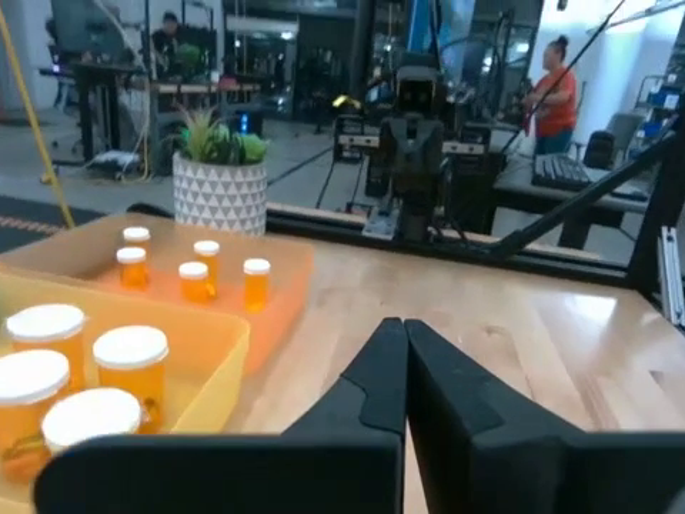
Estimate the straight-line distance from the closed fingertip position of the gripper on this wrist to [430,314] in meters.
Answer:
0.450

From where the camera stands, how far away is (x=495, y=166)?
109.1cm

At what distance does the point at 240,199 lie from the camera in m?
0.644

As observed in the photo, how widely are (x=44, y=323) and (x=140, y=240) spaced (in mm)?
212

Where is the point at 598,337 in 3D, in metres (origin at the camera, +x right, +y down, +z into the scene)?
(0.305, 0.096, 0.534)

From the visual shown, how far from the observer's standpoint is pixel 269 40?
5.015 m

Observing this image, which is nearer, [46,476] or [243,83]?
[46,476]

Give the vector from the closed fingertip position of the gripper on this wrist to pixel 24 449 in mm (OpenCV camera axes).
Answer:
(-200, 92, 165)

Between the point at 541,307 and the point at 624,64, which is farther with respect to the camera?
the point at 624,64

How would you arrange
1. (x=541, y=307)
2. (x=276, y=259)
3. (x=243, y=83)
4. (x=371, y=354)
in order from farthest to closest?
1. (x=243, y=83)
2. (x=541, y=307)
3. (x=276, y=259)
4. (x=371, y=354)

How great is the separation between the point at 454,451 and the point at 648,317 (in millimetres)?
672

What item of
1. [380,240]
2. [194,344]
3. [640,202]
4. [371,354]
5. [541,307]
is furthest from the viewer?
[640,202]

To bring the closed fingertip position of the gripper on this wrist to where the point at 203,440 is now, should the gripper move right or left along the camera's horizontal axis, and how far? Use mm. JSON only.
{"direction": "left", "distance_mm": 26}

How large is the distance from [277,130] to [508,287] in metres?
4.985

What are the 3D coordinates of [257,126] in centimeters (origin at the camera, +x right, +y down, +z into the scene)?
(-95.7, -148.1, 529.6)

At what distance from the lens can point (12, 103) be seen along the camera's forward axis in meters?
5.525

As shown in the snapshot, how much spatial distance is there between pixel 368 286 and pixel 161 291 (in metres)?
0.252

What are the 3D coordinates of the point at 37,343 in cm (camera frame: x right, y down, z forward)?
(-20.2, 5.7, 31.3)

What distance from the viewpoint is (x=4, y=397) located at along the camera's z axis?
0.839 feet

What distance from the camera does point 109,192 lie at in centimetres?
381.1

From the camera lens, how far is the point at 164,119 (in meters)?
4.642

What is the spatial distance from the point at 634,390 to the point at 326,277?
14.74 inches

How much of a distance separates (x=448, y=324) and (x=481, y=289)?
13.7 cm

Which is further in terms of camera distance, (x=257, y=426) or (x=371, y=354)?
(x=257, y=426)

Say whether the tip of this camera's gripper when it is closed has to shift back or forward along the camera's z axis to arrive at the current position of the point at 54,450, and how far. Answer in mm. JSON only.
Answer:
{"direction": "forward", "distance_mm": 121}

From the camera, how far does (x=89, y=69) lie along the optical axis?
3.970 m

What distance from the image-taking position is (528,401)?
0.213 feet
